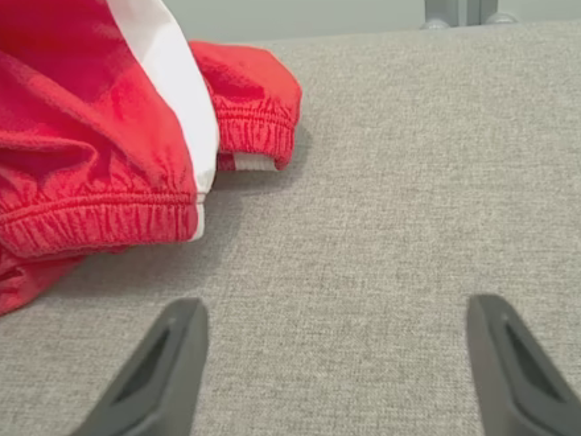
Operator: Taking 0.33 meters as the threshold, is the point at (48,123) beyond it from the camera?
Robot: no
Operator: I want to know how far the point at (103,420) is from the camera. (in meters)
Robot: It's 0.079 meters away.
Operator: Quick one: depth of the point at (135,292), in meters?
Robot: Close to 0.250 meters.
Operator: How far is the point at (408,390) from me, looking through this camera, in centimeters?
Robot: Its depth is about 19.6 centimeters.
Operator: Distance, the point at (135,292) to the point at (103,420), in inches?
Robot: Close to 6.8 inches.
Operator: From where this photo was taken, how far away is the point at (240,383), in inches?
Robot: Approximately 8.2 inches.
